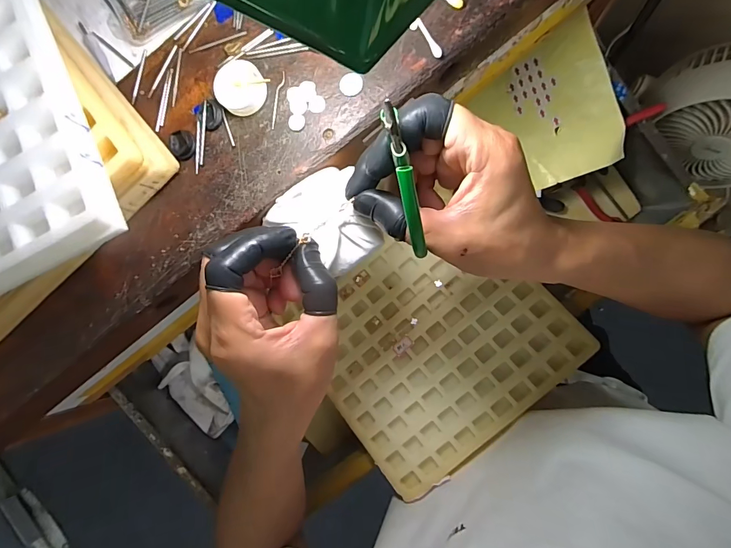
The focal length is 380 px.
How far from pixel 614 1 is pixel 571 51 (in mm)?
83

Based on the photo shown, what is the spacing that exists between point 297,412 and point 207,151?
0.614ft

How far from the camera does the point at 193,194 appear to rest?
264mm

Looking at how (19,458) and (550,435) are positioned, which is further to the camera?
(19,458)

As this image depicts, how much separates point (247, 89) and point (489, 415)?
36.9 centimetres

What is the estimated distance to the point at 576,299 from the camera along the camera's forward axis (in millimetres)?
423

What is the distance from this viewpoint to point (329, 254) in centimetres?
25.9

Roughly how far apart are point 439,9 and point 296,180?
14.4 centimetres

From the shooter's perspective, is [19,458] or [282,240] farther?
[19,458]

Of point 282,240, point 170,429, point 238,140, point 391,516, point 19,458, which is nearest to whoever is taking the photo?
point 282,240

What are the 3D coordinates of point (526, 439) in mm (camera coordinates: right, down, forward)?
(149, 153, 353)

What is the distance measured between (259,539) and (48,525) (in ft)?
5.057

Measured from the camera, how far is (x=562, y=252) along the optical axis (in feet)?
0.784

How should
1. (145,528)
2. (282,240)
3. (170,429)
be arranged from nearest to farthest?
(282,240), (170,429), (145,528)

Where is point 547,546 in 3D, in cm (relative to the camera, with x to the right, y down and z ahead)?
(11.3, 16.9, 23.7)

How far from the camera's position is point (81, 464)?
4.610 feet

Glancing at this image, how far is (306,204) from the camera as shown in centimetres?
26.0

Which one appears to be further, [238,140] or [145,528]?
[145,528]

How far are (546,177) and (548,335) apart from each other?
0.570 feet

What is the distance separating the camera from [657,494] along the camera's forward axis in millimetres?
231

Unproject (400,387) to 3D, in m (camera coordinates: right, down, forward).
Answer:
(0.039, 0.126, 0.423)

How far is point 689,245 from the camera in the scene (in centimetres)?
28.2

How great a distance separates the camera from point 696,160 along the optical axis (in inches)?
22.40
